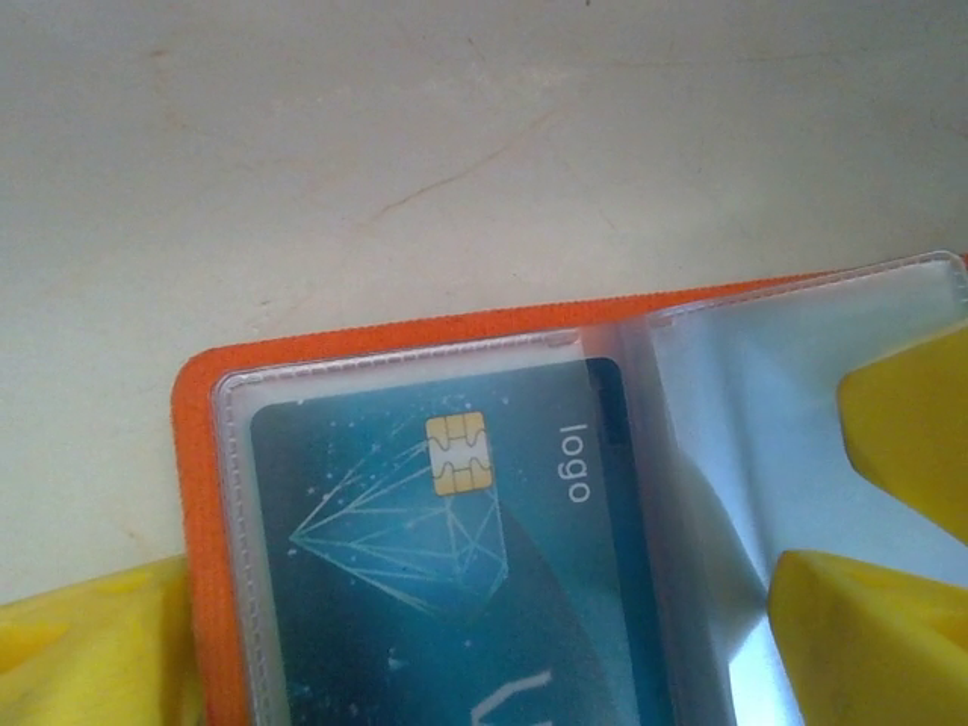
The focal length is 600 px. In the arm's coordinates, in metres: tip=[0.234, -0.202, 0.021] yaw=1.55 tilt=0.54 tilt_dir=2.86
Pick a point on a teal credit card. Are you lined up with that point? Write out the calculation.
Teal credit card: pixel (456, 537)
Spot straight below the gripper: (494, 583)
Gap right in the picture ~ -0.007 m
Gap up in the picture ~ 0.010 m
Picture right, in the arm's axes = (cos(yaw), sin(yaw)) = (cos(1.55), sin(1.55)) = (0.021, 1.000)
Picture up, in the arm's axes = (-sin(yaw), cos(yaw)) = (-1.000, 0.021)
Move = gap right * picture right + gap up * picture up = -0.007 * (0.021, 1.000) + 0.010 * (-1.000, 0.021) = (-0.010, -0.007) m
New position = tip + move = (0.234, -0.202) + (-0.010, -0.007) = (0.224, -0.209) m
Distance to move = sqrt((-0.010)**2 + (-0.007)**2) = 0.012 m
Lined up (within 0.02 m)? 0.012 < 0.02, so yes
